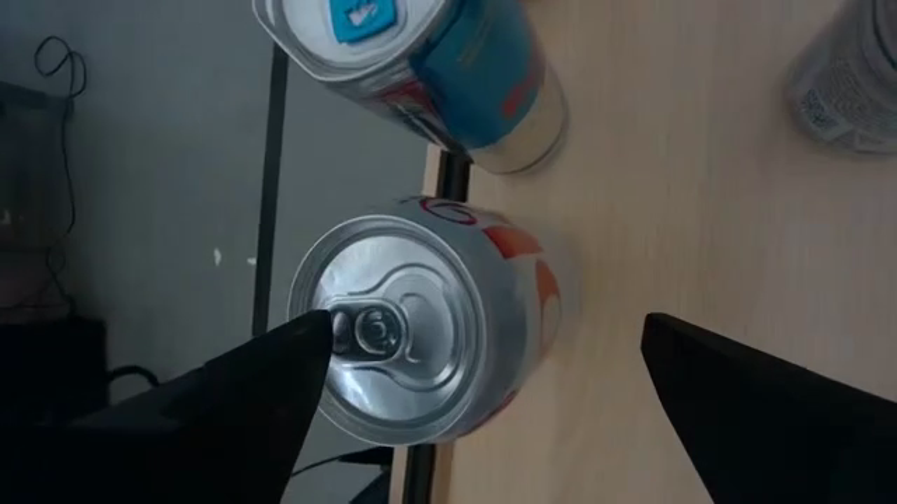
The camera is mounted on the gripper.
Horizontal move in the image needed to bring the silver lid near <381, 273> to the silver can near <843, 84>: right.
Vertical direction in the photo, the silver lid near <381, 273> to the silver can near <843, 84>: up.
